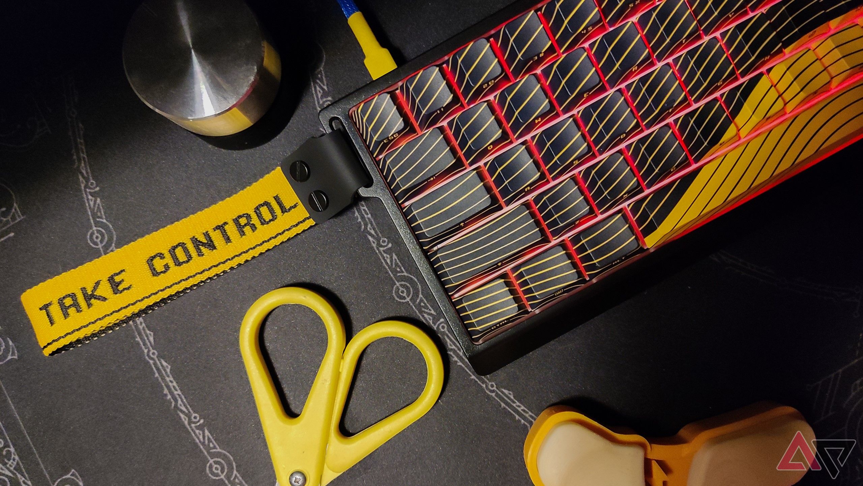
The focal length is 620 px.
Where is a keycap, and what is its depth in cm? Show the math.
Position in the image: (485, 246)
Opposite edges: (437, 272), (533, 220)
Span in the image = sqrt((533 - 437)^2 + (272 - 220)^2) = 109 px
Real span: about 3.9 cm
Depth = focal length * real span / span in the image = 620 * 3.9 / 109 = 22.2 cm
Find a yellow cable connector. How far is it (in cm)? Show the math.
Position in the image: (371, 47)
Opposite edges: (353, 13), (385, 73)
Span in the image = sqrt((385 - 353)^2 + (73 - 13)^2) = 68 px
Real span: about 2.7 cm
Depth = focal length * real span / span in the image = 620 * 2.7 / 68 = 24.6 cm
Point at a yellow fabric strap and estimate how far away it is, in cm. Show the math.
Position in the image: (163, 264)
Opposite edges: (34, 326), (298, 199)
Span in the image = sqrt((298 - 34)^2 + (326 - 199)^2) = 293 px
Real span: about 11.6 cm
Depth = focal length * real span / span in the image = 620 * 11.6 / 293 = 24.5 cm
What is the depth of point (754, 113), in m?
0.218
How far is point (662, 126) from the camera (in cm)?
21.9
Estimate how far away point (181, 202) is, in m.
0.260
